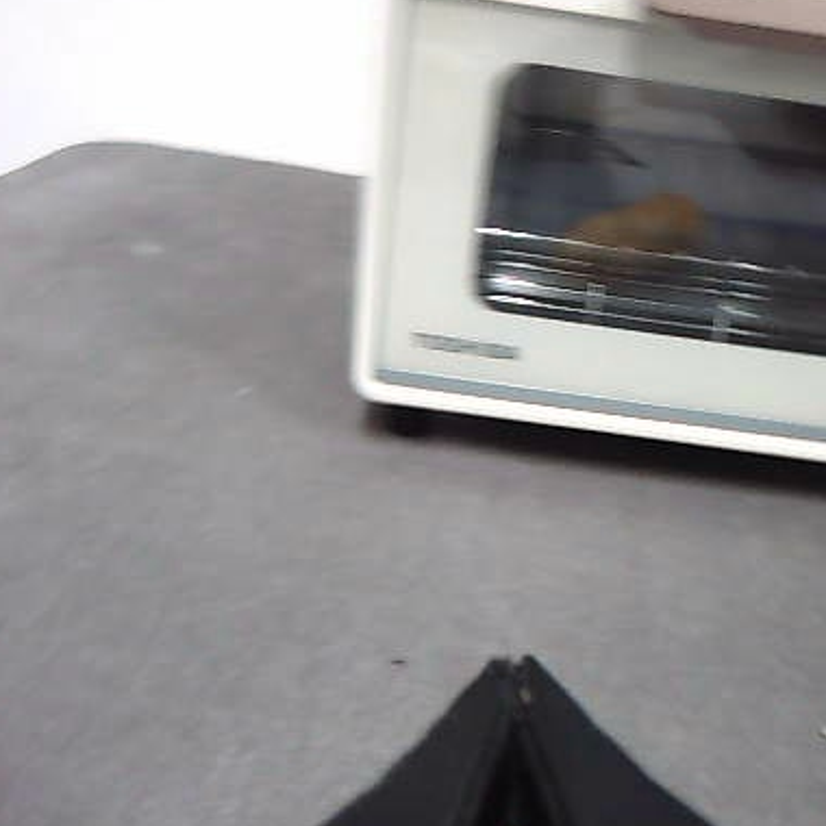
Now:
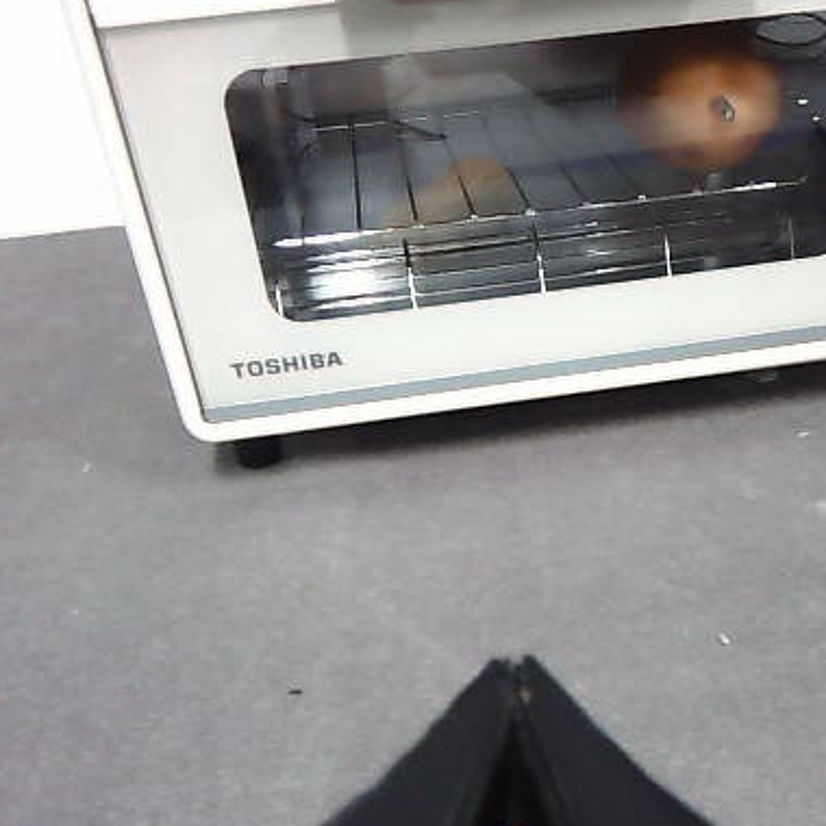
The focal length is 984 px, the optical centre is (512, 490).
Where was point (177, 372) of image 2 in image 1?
[362, 326]
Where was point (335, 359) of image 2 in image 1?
[510, 354]
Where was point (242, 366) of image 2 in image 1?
[423, 336]
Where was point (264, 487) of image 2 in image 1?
[405, 457]
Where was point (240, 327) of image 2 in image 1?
[433, 299]
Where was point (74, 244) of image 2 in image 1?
[269, 176]
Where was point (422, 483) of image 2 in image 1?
[555, 494]
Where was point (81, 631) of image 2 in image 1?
[211, 545]
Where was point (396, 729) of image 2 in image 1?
hidden
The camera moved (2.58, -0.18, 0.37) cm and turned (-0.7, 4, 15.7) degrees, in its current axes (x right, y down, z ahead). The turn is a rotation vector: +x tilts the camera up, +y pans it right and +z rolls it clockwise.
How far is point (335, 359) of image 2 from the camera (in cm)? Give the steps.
Same point in image 1: (510, 354)
Lens distortion: small
With the camera's turn undone = (510, 354) rotated by (0.7, -4, -15.7) degrees = (403, 356)
Shift in x = 403 − 335 = 68 px
Pixels from centre = 403 − 512 = -109 px
Depth = (focal length × move right − pixels from centre × move ahead) ÷ shift = (984 × 2.58 − (-109) × 0.37) ÷ 68 = (2538.72 − (-40.33)) ÷ 68 = 2579.05 ÷ 68 = 37.9 cm
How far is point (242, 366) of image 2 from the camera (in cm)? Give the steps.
Same point in image 1: (423, 336)
Lens distortion: small
With the camera's turn undone = (423, 336) rotated by (0.7, -4, -15.7) degrees = (313, 362)
Shift in x = 313 − 242 = 71 px
Pixels from centre = 313 − 512 = -199 px
Depth = (focal length × move right − pixels from centre × move ahead) ÷ shift = (984 × 2.58 − (-199) × 0.37) ÷ 71 = (2538.72 − (-73.63)) ÷ 71 = 2612.35 ÷ 71 = 36.8 cm
